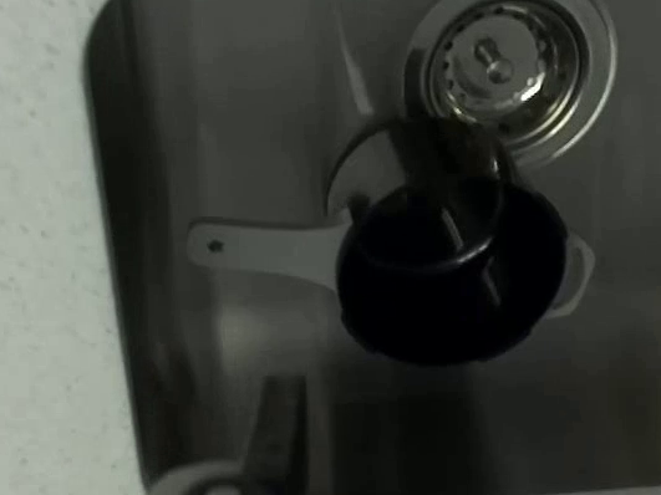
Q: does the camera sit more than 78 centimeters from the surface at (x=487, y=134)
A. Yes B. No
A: B
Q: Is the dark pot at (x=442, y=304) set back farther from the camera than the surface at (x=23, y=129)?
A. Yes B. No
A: A
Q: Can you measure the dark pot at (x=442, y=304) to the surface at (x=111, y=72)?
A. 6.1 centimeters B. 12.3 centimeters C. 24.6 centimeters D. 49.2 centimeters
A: C
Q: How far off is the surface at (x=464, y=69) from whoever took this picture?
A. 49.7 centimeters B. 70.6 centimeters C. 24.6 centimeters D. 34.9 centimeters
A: A
